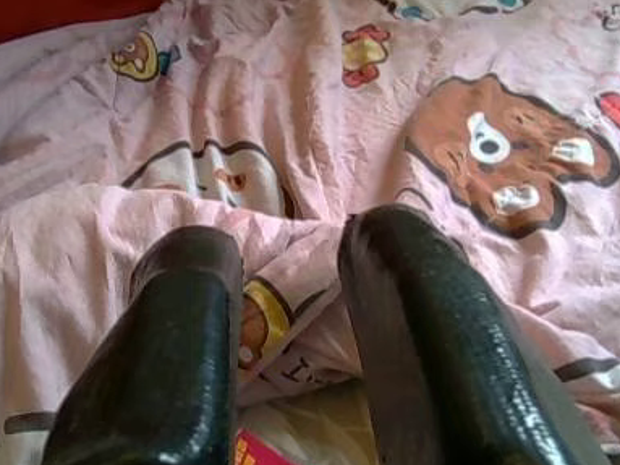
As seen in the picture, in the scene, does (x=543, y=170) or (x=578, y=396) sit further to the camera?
(x=543, y=170)

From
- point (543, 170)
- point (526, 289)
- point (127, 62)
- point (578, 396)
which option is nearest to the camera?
point (578, 396)

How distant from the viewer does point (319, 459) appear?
39.3cm

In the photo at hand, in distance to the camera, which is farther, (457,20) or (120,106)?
(457,20)

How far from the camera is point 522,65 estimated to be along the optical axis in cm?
72.1

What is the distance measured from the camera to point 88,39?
2.402 ft

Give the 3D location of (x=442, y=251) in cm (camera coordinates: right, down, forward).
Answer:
(1.6, 0.2, 8.1)

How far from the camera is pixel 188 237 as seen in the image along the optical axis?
0.093 m

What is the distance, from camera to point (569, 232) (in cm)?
52.9

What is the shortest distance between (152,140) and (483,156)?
0.309 meters

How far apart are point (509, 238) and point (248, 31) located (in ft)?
1.350

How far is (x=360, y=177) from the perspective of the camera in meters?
0.569

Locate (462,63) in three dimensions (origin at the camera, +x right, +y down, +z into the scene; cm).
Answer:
(16.4, -18.2, 72.4)

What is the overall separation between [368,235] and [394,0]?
0.809 meters

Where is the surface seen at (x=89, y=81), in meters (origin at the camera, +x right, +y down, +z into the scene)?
(-0.228, -0.154, 0.669)

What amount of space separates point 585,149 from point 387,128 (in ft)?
0.597

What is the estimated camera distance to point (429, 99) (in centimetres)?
66.3

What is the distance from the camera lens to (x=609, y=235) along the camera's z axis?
523mm

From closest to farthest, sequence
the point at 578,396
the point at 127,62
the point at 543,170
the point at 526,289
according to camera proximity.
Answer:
the point at 578,396 → the point at 526,289 → the point at 543,170 → the point at 127,62

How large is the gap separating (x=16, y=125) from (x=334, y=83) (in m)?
0.312

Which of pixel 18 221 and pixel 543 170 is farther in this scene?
pixel 543 170

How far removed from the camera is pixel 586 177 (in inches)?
22.87

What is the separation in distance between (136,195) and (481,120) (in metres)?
0.358
